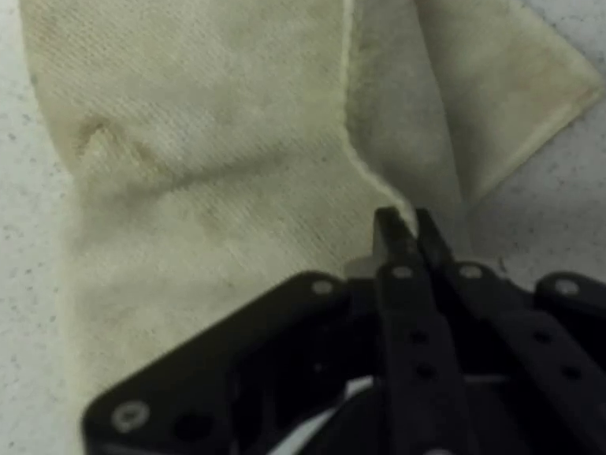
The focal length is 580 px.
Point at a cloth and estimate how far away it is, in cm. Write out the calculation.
Position in the image: (299, 73)
Opposite edges: (55, 146), (595, 72)
Span in pixels = sqrt((595 - 55)^2 + (146 - 72)^2) = 545 px
Real span: about 18.9 cm
Distance from the camera = focal length * real span / span in pixels = 580 * 18.9 / 545 = 20.1 cm
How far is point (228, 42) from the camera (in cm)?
19.5
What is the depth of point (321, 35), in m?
0.194
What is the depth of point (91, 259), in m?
0.216
